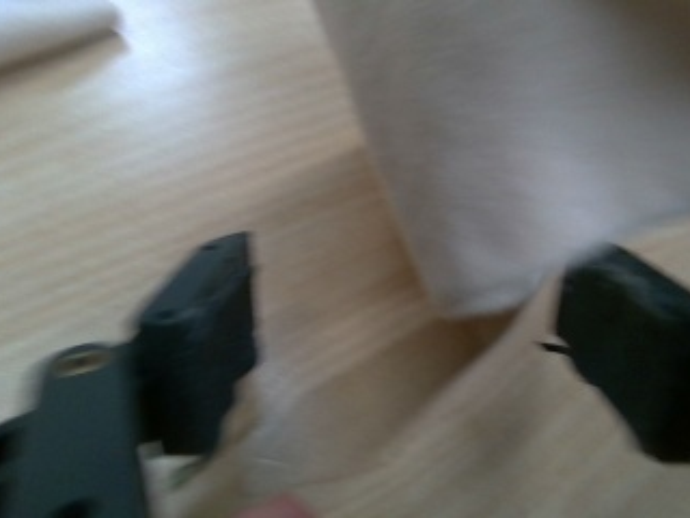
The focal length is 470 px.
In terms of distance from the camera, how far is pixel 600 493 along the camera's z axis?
10.7 cm

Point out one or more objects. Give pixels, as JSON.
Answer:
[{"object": "pale cloth", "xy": [570, 139]}]

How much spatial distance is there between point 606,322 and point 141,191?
0.119 meters

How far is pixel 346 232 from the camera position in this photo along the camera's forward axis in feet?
0.448

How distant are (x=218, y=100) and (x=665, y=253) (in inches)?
6.25

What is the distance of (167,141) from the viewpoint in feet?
0.472

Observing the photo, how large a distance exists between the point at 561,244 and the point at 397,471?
60mm

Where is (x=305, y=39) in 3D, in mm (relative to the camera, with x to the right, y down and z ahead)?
(-16, -86, 184)

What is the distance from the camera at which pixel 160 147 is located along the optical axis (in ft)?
0.466

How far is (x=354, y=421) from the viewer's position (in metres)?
0.108

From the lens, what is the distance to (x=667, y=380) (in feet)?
0.217

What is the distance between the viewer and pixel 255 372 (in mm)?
110

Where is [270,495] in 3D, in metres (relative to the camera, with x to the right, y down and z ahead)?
(-0.015, 0.049, 0.097)

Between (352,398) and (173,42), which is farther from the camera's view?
(173,42)

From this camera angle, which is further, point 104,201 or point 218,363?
point 104,201

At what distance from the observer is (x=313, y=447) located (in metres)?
0.103

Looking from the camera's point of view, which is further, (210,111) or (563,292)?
(210,111)

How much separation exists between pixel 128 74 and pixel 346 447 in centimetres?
13.6
